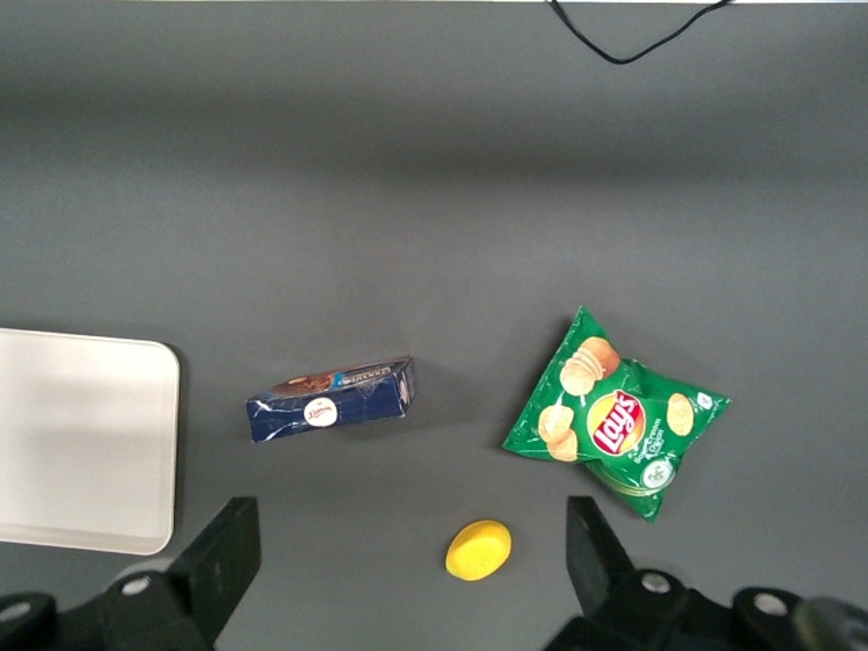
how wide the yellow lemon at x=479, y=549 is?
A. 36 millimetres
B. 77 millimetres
B. 77 millimetres
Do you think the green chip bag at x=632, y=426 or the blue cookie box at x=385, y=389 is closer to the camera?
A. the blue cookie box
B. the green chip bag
A. the blue cookie box
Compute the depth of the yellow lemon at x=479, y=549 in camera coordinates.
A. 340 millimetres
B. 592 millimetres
B. 592 millimetres
